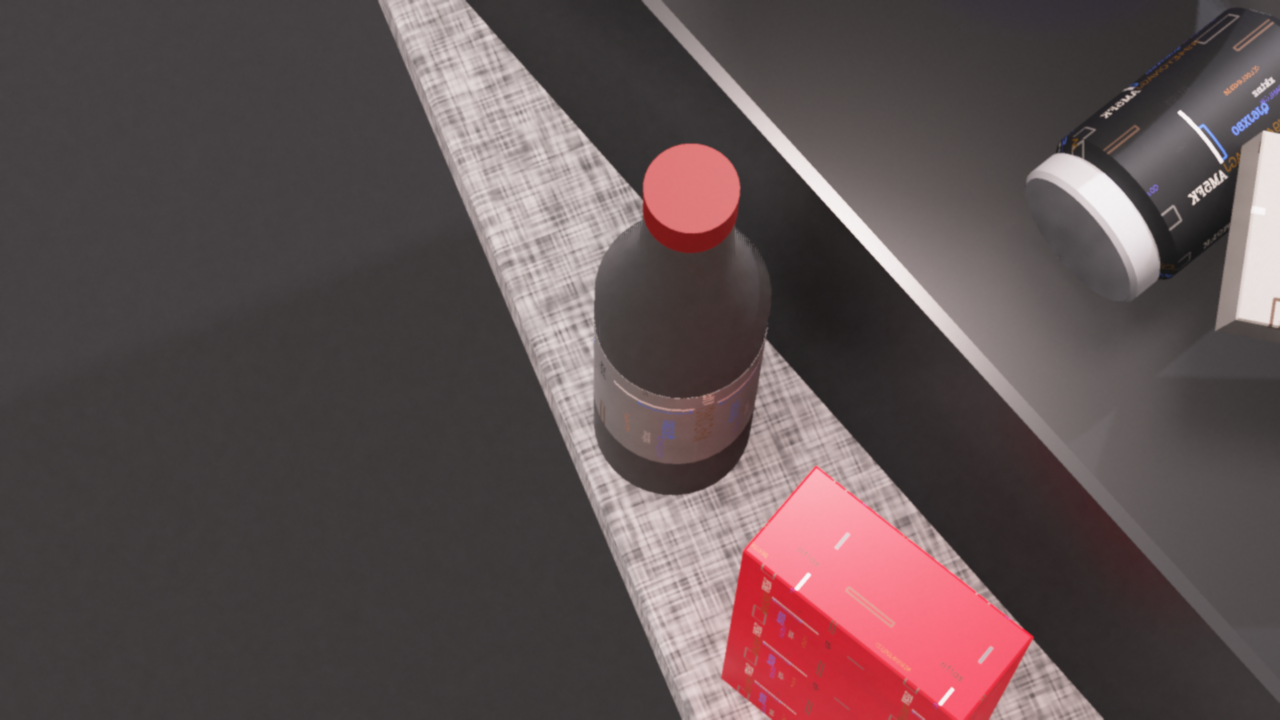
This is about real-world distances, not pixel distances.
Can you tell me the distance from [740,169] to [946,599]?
7.29 inches

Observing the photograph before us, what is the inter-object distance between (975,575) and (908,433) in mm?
76

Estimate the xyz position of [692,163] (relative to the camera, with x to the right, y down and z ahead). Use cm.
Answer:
(1.6, -6.1, 98.3)

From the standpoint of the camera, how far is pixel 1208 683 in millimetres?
1037

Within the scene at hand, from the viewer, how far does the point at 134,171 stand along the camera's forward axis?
6.645ft

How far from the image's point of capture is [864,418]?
3.835ft

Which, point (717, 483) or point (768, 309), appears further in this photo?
point (717, 483)

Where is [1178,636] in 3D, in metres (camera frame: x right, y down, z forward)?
(0.176, 0.090, 1.032)

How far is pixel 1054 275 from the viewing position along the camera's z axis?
121.7 cm

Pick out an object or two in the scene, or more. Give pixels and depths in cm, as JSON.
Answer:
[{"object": "jar", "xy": [1161, 159], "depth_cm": 116.2}]

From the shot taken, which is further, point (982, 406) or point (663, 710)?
point (663, 710)

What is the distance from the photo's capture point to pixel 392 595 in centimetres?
193.6

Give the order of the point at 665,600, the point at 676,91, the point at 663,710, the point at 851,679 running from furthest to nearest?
the point at 663,710 > the point at 665,600 > the point at 676,91 > the point at 851,679

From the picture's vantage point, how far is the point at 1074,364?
1205 mm

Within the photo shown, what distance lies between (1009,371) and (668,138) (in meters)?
0.17

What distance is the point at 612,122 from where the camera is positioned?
3.914ft

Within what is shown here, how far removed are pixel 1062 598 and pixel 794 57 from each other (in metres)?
0.26

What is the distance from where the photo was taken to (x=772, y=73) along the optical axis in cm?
124.3
